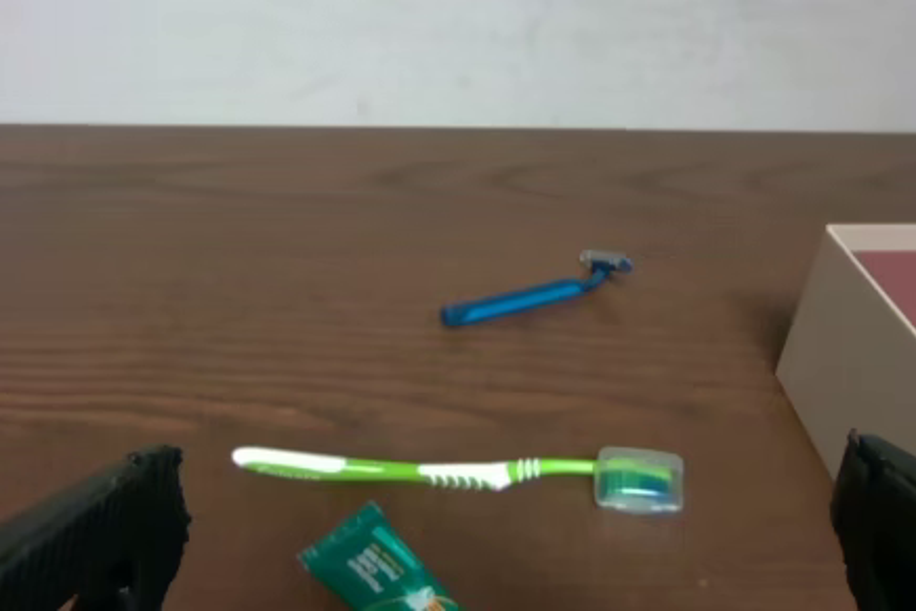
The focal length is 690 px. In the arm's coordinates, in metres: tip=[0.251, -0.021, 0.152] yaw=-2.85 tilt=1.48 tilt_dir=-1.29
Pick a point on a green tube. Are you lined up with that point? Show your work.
Green tube: pixel (362, 561)
Going straight down, the gripper lands: below the image
Offset right in the image ~ -0.039 m
Offset up in the image ~ 0.087 m
Image right, in the arm's axes = (cos(yaw), sin(yaw)) = (cos(-2.85), sin(-2.85)) = (-0.958, -0.287)
Image up, in the arm's axes = (-sin(yaw), cos(yaw)) = (0.287, -0.958)
Move = offset right * image right + offset up * image up = -0.039 * (-0.958, -0.287) + 0.087 * (0.287, -0.958) = (0.062, -0.072) m
Goal = tip + move = (0.251, -0.021) + (0.062, -0.072) = (0.313, -0.093) m
Length of the move = sqrt(0.062**2 + (-0.072)**2) = 0.095 m
Lined up (within 0.02 m)? 0.095 >= 0.02, so no
